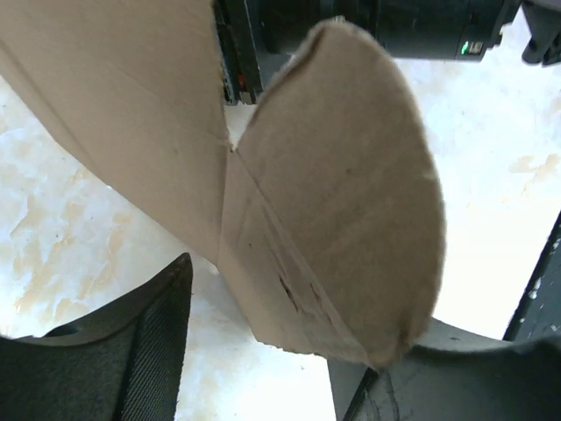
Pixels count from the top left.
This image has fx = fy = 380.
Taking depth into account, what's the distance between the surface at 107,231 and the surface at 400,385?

The surface at 107,231 and the surface at 400,385 sit about 21.8cm from each other.

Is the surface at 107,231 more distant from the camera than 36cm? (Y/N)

N

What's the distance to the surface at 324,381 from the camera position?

The surface at 324,381 has a depth from the camera of 24.1cm.

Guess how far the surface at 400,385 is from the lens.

Relative to the camera, the surface at 400,385 sits at a depth of 6.4cm.

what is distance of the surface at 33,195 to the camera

The surface at 33,195 sits 23.3cm from the camera.

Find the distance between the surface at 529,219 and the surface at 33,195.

The segment joining the surface at 529,219 and the surface at 33,195 has a length of 36.0cm.

